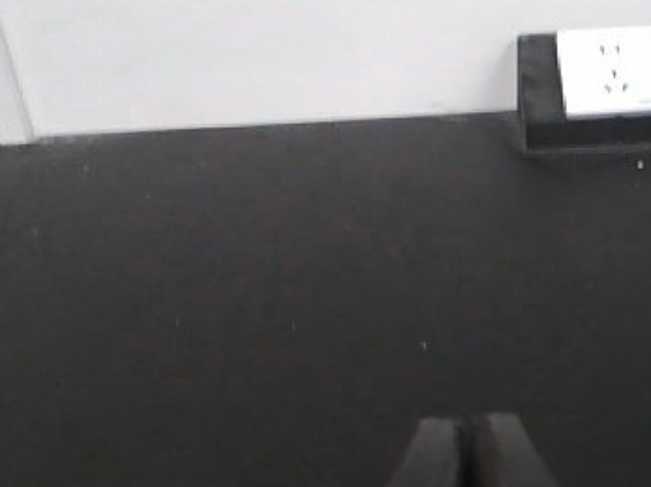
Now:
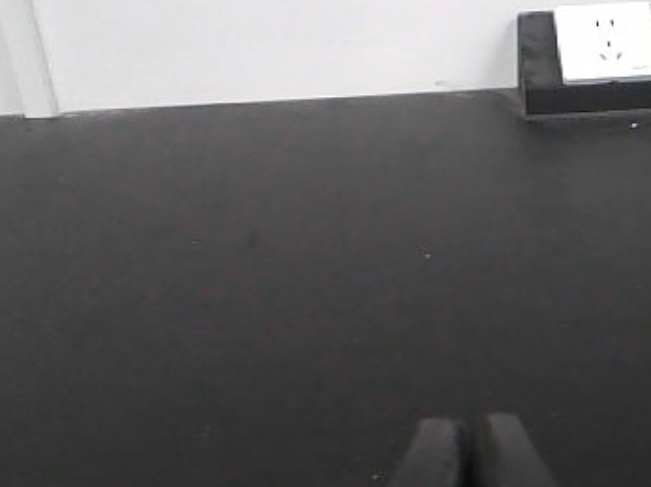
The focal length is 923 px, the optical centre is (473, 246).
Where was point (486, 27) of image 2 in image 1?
[485, 47]
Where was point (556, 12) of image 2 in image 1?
[558, 35]
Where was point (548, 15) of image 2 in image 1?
[550, 40]
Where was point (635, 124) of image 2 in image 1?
[641, 163]
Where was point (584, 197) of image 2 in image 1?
[588, 264]
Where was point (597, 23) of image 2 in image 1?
[602, 49]
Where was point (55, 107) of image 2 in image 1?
[30, 132]
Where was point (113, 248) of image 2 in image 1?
[91, 328]
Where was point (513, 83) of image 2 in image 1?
[513, 106]
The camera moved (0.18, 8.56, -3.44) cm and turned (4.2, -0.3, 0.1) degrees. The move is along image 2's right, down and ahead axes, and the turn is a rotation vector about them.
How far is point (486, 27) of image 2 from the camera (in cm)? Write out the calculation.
Match in image 1: (485, 47)
Lens distortion: small
With the camera's turn undone = (485, 47) rotated by (-4.2, 0.3, -0.1) degrees = (489, 117)
Shift in y = 117 - 27 = 90 px
Pixels from centre = 117 - 246 = -129 px
Depth = (focal length * move down - pixels from centre * move ahead) / shift = (923 * 8.56 - (-129) * (-3.44)) / 90 = (7900.88 - 443.76) / 90 = 7457.12 / 90 = 82.9 cm
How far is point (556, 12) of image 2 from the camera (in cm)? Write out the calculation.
Match in image 1: (558, 35)
Lens distortion: small
With the camera's turn undone = (558, 35) rotated by (-4.2, 0.3, -0.1) degrees = (561, 105)
Shift in y = 105 - 12 = 93 px
Pixels from centre = 105 - 246 = -141 px
Depth = (focal length * move down - pixels from centre * move ahead) / shift = (923 * 8.56 - (-141) * (-3.44)) / 93 = (7900.88 - 485.04) / 93 = 7415.84 / 93 = 79.7 cm
